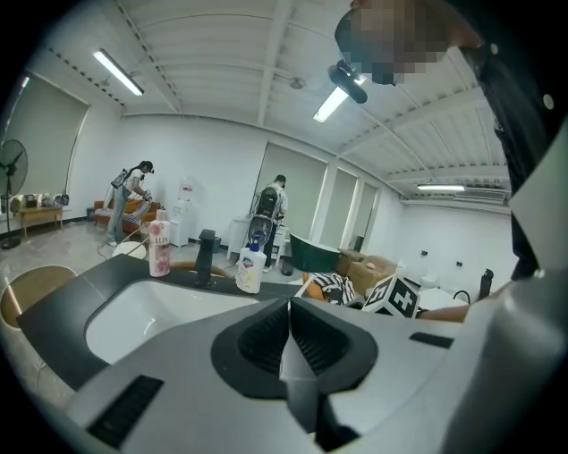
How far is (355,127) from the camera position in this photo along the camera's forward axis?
75.43 inches

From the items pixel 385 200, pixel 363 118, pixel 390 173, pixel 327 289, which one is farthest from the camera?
pixel 385 200

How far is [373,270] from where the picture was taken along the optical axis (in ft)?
6.988

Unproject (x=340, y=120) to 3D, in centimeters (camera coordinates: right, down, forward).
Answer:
(97.0, -185.4, 187.5)

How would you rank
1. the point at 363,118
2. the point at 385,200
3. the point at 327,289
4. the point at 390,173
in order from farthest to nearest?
the point at 385,200 > the point at 390,173 > the point at 363,118 > the point at 327,289

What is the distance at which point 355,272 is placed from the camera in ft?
7.618

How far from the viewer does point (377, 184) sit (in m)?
3.390

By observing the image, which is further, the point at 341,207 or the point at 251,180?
the point at 341,207

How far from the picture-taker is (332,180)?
310.8cm

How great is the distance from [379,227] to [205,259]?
452.8cm

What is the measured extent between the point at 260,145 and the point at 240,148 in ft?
1.460

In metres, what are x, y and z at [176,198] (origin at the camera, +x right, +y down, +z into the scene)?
(-2.243, -0.591, 2.367)

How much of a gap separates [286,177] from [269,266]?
1.958m

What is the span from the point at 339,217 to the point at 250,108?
3194 mm

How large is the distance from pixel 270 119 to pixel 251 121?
38.6 centimetres

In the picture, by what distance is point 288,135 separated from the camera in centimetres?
249.8

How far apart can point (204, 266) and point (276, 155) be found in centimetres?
297.0

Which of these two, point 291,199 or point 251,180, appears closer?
point 251,180

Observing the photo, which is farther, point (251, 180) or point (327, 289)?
point (251, 180)

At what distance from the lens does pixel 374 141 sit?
1871mm

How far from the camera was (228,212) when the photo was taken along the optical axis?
269.1 cm

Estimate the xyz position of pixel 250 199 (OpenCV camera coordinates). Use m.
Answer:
(-0.718, -0.578, 2.777)

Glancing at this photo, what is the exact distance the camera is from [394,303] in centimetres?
15.4
